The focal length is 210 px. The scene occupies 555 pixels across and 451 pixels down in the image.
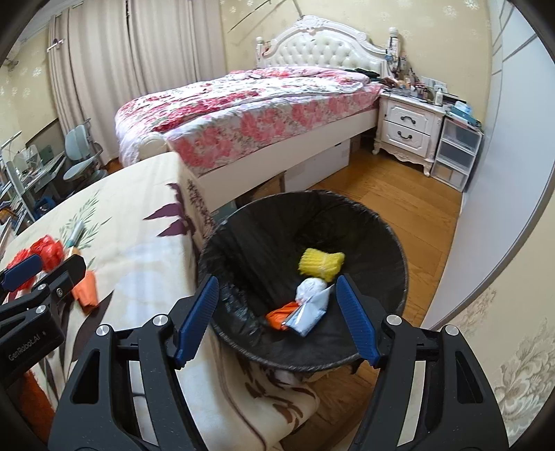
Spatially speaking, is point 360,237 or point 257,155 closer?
point 360,237

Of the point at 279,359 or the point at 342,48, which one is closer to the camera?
the point at 279,359

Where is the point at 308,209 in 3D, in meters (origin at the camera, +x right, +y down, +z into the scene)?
(0.051, -0.024, 0.363)

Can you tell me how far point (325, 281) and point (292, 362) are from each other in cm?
17.7

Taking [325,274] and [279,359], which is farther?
[325,274]

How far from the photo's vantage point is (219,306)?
0.802 ft

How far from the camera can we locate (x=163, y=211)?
0.24m

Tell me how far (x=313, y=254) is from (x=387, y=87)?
171.4 centimetres

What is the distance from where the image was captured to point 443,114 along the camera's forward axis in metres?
1.01

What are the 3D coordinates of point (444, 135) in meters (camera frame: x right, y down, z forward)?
(1.226, -0.650, 1.125)

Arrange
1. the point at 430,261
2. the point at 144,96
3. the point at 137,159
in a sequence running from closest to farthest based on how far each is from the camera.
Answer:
1. the point at 137,159
2. the point at 430,261
3. the point at 144,96

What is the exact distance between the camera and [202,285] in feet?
0.33

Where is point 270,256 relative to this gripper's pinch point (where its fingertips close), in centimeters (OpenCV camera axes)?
(-1.4, 1.7, 22.2)

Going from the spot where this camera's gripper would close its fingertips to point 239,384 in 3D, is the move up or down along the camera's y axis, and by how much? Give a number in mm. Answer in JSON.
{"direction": "down", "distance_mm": 139}

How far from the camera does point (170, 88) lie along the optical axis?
218.3cm

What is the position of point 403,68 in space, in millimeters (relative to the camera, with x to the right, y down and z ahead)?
(1108, -1374, 1264)

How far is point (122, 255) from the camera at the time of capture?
0.614 feet

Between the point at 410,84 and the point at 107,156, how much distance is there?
3450mm

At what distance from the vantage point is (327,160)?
130.5cm

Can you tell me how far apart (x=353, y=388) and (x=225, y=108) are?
108.8cm

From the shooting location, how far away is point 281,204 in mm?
356

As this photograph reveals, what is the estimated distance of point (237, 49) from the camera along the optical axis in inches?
96.86

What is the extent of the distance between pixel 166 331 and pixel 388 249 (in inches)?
10.98

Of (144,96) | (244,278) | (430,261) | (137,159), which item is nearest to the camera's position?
(244,278)

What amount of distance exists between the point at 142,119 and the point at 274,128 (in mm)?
597

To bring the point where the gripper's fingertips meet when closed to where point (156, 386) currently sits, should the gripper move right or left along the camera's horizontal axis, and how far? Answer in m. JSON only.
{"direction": "left", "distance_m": 0.037}

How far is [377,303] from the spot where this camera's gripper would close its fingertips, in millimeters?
62
